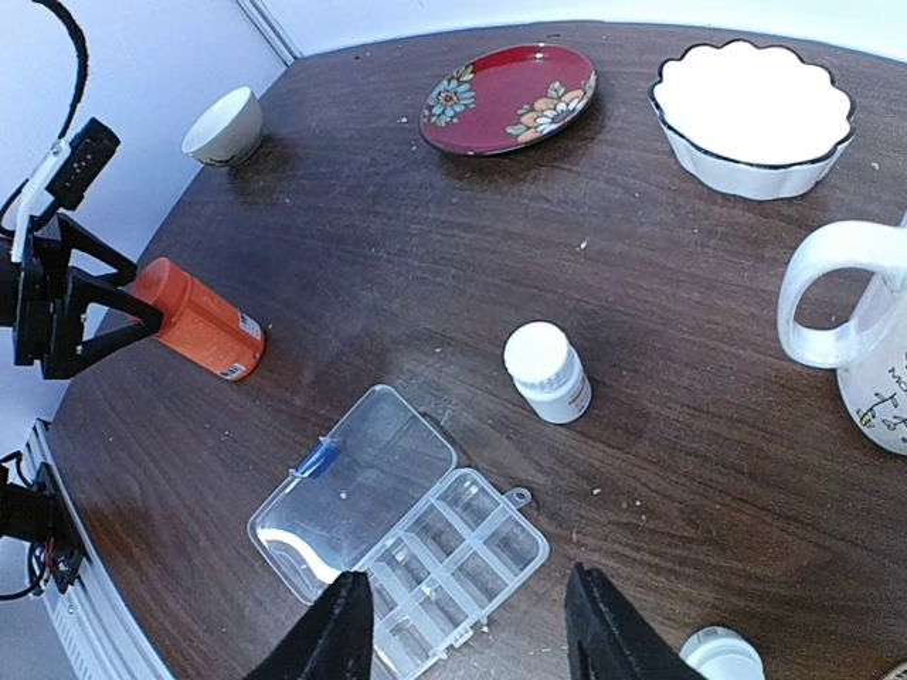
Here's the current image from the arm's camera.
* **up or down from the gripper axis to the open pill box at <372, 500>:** Down
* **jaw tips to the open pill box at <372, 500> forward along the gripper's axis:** 5.7 in
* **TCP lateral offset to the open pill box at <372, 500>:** Left 2.1 in
